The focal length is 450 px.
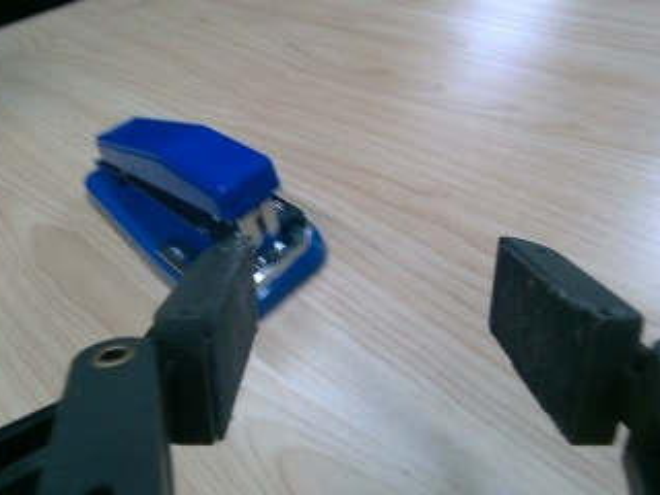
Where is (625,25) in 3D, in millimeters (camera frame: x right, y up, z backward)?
(216, 162, -320)

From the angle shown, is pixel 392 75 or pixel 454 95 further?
pixel 392 75

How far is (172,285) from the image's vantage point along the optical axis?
0.626 feet

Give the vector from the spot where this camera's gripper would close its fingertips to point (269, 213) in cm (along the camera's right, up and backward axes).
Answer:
(-3.4, 1.9, -5.7)

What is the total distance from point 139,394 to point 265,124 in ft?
0.766

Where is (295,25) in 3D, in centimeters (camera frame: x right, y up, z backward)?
(-2.8, 18.6, -37.6)

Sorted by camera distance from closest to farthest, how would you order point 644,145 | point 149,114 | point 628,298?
point 628,298
point 644,145
point 149,114

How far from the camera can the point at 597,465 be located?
0.417 feet

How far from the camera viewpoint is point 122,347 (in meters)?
0.068

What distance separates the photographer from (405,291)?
6.97 inches

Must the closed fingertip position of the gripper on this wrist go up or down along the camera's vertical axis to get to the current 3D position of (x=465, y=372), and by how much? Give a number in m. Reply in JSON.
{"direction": "down", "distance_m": 0.036}

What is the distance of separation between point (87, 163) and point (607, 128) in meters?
0.292

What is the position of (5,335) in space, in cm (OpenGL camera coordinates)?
(-13.1, -3.5, -18.2)

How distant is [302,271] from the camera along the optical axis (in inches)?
7.12

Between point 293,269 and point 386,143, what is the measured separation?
0.105 m

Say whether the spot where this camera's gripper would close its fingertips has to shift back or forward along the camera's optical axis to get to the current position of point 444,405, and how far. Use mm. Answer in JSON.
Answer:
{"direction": "forward", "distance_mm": 32}

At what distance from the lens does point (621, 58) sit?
28.6 centimetres

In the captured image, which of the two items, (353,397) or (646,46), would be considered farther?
(646,46)

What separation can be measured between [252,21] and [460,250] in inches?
12.22

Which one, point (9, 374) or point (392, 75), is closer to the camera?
point (9, 374)

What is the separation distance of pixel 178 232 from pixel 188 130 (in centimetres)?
4.5

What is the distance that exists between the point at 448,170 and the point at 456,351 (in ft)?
0.340

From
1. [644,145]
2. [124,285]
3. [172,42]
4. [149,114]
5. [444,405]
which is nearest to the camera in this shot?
[444,405]

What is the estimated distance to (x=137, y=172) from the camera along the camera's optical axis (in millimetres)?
198

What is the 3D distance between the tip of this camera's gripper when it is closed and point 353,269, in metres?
0.075

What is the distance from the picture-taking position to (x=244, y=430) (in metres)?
0.146

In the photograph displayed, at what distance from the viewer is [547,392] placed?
79mm
